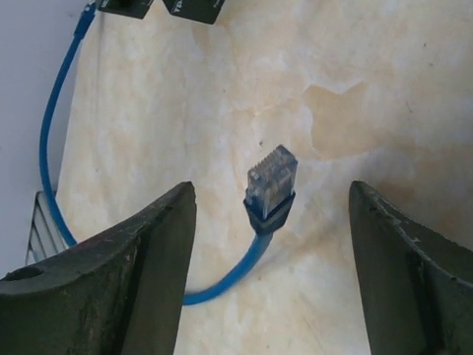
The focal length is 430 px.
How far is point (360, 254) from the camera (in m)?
0.13
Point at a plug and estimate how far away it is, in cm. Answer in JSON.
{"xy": [270, 190], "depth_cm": 10.8}
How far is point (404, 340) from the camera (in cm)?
8.2
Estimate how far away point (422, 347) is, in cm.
7.2
